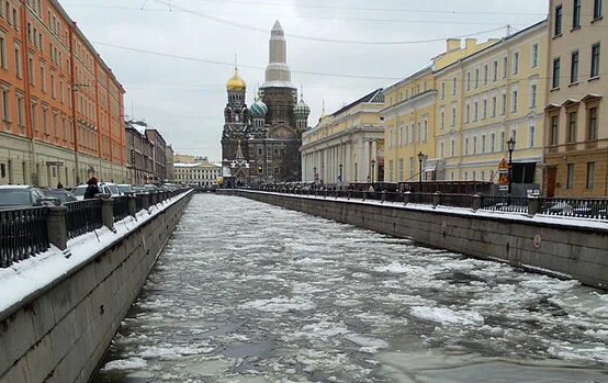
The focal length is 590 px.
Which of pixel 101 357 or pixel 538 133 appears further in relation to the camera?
pixel 538 133

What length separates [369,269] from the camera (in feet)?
56.2

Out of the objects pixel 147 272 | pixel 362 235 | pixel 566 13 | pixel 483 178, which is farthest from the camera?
pixel 483 178

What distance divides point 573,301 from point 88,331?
9640 millimetres

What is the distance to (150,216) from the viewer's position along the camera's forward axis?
1998cm

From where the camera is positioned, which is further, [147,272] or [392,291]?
[147,272]

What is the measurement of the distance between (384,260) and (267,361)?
11352mm

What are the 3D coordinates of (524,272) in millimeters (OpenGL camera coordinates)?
(6366, -2348, -16320)

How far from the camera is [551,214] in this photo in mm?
17724

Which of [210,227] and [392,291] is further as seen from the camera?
[210,227]

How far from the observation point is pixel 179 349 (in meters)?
9.07

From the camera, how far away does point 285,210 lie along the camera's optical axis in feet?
188

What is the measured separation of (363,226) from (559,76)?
17325 mm

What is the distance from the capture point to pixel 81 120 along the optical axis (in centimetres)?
6414

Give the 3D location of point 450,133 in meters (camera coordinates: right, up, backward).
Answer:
(14.83, 5.87, -58.31)

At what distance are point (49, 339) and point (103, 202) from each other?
6.95 metres

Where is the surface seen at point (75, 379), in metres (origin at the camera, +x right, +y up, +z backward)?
(-2.61, -2.17, -7.00)

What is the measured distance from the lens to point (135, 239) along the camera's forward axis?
14.5m

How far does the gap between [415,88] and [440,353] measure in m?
64.8

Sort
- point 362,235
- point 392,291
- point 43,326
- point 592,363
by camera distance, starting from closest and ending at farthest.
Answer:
point 43,326 → point 592,363 → point 392,291 → point 362,235

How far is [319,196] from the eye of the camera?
52611 millimetres

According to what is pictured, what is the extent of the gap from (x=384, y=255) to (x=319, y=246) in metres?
3.75

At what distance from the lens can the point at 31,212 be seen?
7.81 metres
